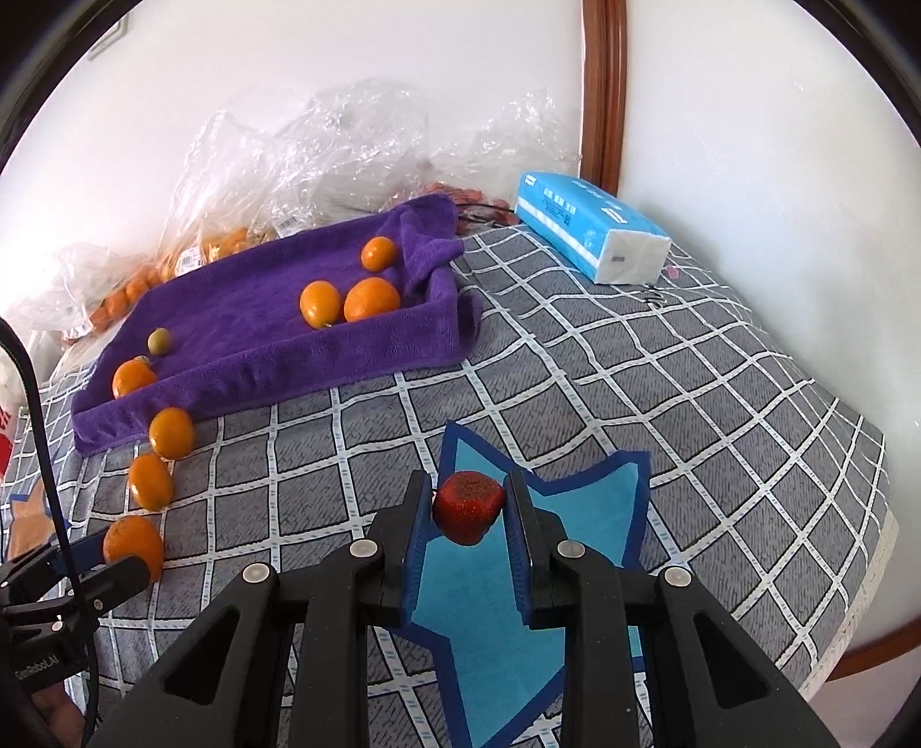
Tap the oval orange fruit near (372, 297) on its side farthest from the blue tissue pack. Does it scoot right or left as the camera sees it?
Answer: right
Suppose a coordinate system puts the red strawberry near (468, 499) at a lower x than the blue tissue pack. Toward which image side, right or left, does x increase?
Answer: right
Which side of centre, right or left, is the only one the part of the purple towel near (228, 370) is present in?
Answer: left
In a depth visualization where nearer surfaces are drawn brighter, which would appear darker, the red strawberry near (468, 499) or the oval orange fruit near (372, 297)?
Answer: the oval orange fruit
